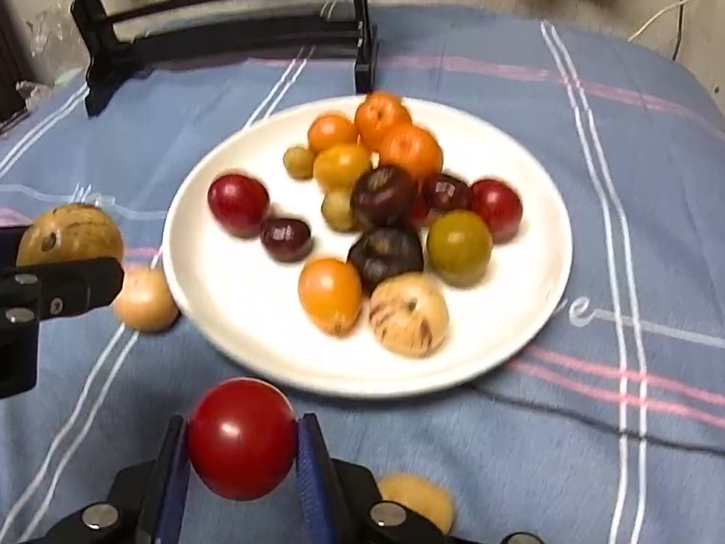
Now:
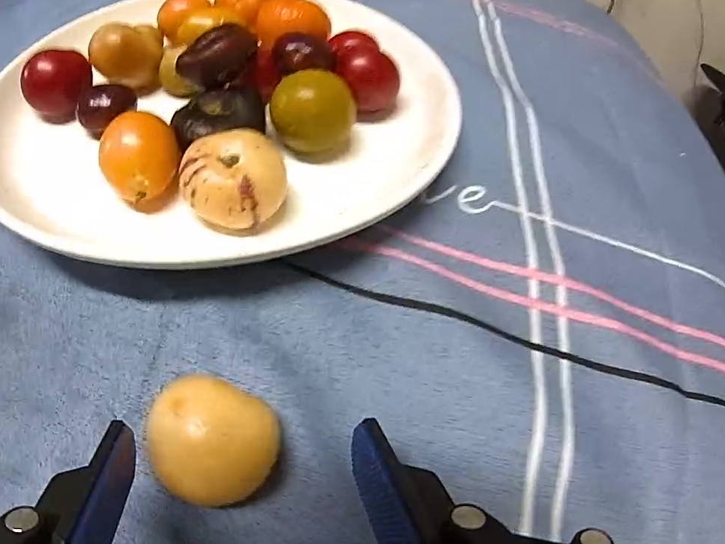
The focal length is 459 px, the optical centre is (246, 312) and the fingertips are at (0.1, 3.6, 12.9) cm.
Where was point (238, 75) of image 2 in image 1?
[402, 216]
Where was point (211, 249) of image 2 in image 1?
[398, 376]
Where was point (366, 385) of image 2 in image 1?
[505, 470]
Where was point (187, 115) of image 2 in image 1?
[364, 253]
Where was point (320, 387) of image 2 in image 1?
[474, 472]
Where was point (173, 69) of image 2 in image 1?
[347, 206]
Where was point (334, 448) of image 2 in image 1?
[483, 517]
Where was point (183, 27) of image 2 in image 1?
[336, 151]
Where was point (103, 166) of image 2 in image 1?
[302, 301]
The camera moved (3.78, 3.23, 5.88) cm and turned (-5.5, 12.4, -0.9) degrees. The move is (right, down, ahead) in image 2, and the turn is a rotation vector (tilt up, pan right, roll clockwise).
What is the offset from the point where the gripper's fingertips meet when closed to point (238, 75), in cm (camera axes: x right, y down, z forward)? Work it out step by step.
Same point in image 1: (402, 216)
Lens distortion: too large to triangulate
Depth by eye ≈ 19.2 cm
Right of the camera ≈ -0.3 cm
Down from the camera ≈ -11.0 cm
From the fingertips = (right, down, depth) - fingertips = (-0.3, -11.0, 19.2) - (0.1, 3.6, 12.9) = (-0.4, -14.6, 6.3) cm
Is that point where the fingertips would close? no
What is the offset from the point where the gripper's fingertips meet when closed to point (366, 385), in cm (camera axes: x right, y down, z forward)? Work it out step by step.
Same point in image 1: (505, 470)
Lens distortion: too large to triangulate
Depth by eye ≈ 15.0 cm
Right of the camera ≈ 4.1 cm
Down from the camera ≈ 2.5 cm
From the fingertips = (right, down, depth) - fingertips = (4.1, 2.5, 15.0) - (0.1, 3.6, 12.9) = (4.0, -1.1, 2.1) cm
Is that point where the fingertips would close? no
